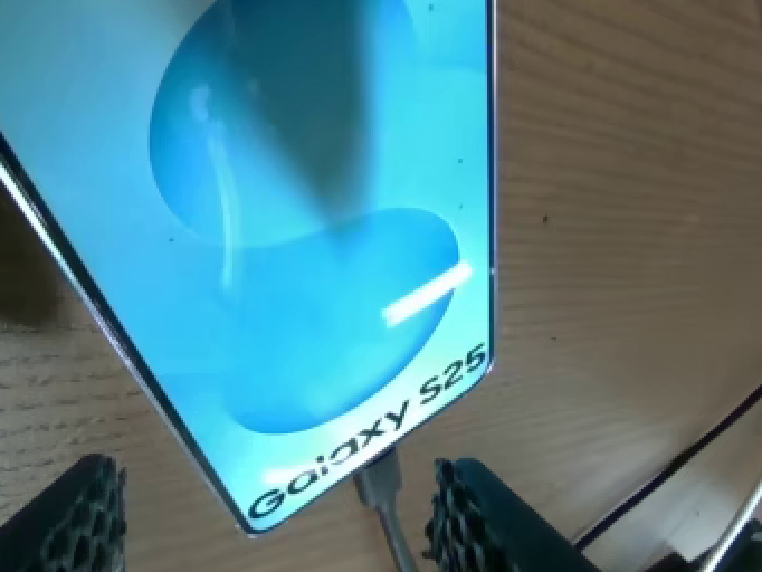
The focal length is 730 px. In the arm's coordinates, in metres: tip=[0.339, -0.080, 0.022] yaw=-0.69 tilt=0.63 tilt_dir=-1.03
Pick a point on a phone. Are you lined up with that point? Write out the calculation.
Phone: pixel (193, 10)
Where the gripper would land, going straight down: (172, 372)
Error right in the image ≈ 0.007 m
Error up in the image ≈ 0.056 m
Image right, in the arm's axes = (cos(yaw), sin(yaw)) = (cos(-0.69), sin(-0.69)) = (0.771, -0.637)
Image up, in the arm's axes = (-sin(yaw), cos(yaw)) = (0.637, 0.771)
Move = error right × image right + error up × image up = 0.007 × (0.771, -0.637) + 0.056 × (0.637, 0.771) = (0.041, 0.039) m
Goal = tip + move = (0.339, -0.080) + (0.041, 0.039) = (0.380, -0.041) m
Distance to move = √(0.041² + 0.039²) = 0.057 m
Lined up (within 0.02 m)? 0.057 ≥ 0.02, so no
